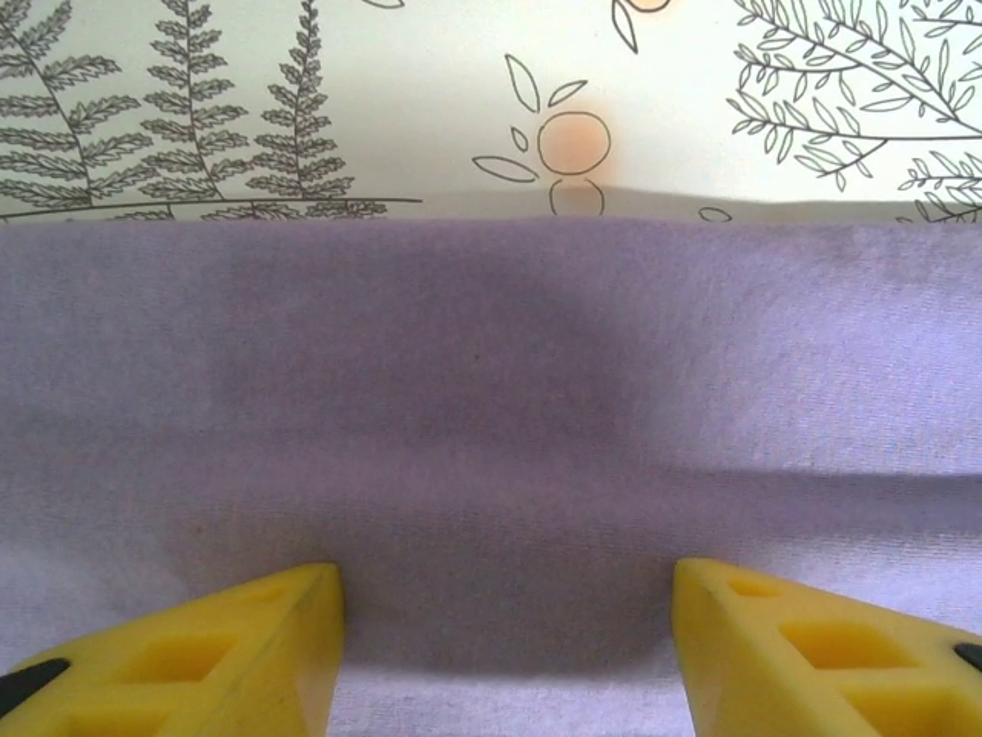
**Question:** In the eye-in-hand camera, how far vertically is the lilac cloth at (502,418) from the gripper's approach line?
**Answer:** 2cm up.

